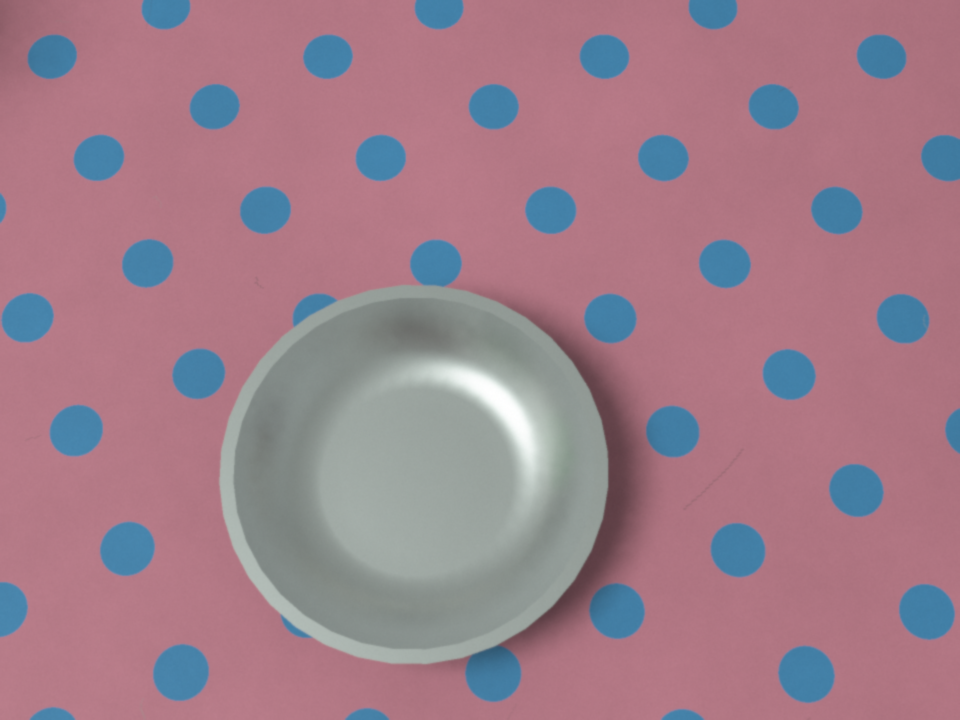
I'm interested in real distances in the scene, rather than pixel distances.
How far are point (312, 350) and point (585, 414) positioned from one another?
0.206 feet

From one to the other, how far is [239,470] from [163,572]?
0.101ft

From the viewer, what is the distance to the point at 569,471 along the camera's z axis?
13.63 inches

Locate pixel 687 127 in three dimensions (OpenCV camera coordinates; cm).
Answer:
(5.0, -5.6, 38.2)

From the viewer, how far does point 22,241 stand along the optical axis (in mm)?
374

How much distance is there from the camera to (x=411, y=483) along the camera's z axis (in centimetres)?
35.2

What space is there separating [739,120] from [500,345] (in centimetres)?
8.5

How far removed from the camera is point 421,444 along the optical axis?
355mm

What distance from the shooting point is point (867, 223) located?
0.374 m

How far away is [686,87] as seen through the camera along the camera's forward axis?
0.385 m

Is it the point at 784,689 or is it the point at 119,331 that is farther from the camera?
the point at 119,331

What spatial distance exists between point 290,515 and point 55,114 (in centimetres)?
11.8

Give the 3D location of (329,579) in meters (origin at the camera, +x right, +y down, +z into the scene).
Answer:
(-0.033, 0.048, 0.343)

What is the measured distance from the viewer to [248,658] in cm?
34.4

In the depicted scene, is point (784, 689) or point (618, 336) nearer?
point (784, 689)

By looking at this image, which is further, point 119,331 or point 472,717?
point 119,331

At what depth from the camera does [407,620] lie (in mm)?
338
